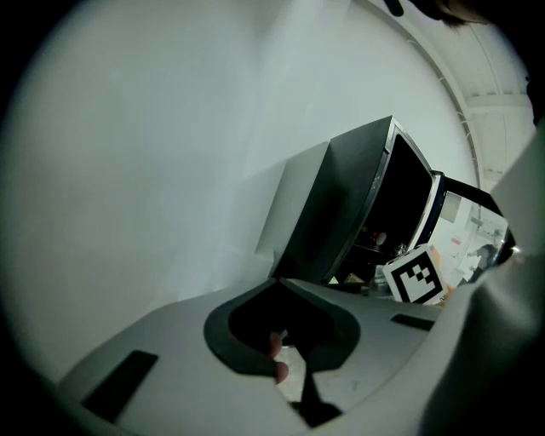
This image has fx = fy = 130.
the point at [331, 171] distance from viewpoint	48.2 centimeters.
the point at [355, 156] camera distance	35.6 centimeters.
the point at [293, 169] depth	59.5 centimeters.
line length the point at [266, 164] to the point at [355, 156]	33.1 centimeters.
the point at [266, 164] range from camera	50.7 centimeters.
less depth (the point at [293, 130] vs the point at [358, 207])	The point at [358, 207].
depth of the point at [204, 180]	43.0 centimeters.
